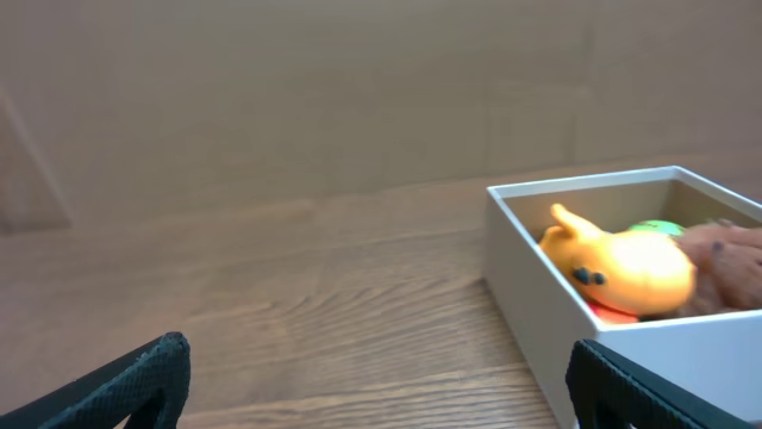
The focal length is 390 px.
Seen from the camera, the box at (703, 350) lies at a depth of two hundred seven millimetres.
Distance from the claw tips to the yellow toy is estimated at two hundred twenty-six millimetres.
The lateral shift required before the jaws line up with the box is one hundred seventy-four millimetres to the right.
